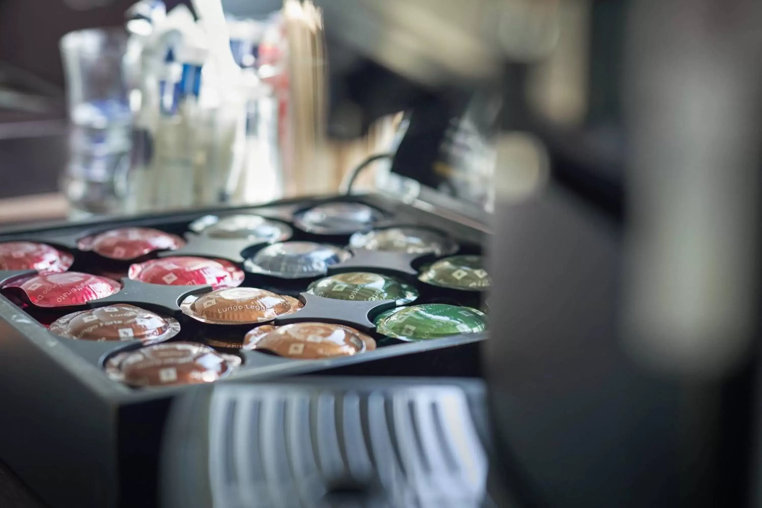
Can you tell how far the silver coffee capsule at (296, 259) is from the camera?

68.7 cm

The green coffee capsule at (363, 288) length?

4.9 cm

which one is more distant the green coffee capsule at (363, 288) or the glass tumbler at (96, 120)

The glass tumbler

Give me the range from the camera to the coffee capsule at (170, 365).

54.7 cm

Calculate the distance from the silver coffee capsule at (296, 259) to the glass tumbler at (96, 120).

28.0 cm

